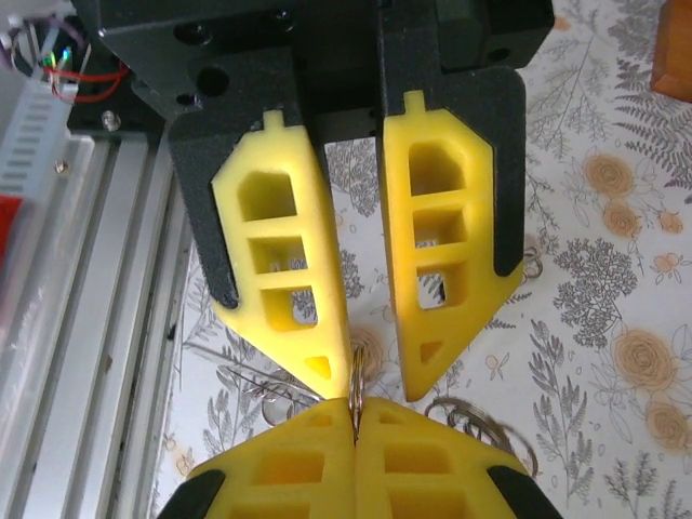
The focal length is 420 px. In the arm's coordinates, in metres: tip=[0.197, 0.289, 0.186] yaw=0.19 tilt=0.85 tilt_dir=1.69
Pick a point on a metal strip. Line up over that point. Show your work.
Metal strip: at (56, 464)
Spot straight below the gripper: (329, 435)
Gap right in the image ≈ -0.156 m
Gap up in the image ≈ -0.014 m
Image right, in the arm's axes = (cos(yaw), sin(yaw)) = (cos(0.19), sin(0.19)) = (0.982, 0.189)
Image up, in the arm's axes = (-sin(yaw), cos(yaw)) = (-0.189, 0.982)
Move = gap right × image right + gap up × image up = -0.156 × (0.982, 0.189) + (-0.014) × (-0.189, 0.982) = (-0.151, -0.043) m
Goal = tip + move = (0.197, 0.289) + (-0.151, -0.043) = (0.046, 0.246) m
Distance to move = √((-0.151)² + (-0.043)²) = 0.157 m
Already lined up (within 0.02 m)? 0.157 ≥ 0.02, so no
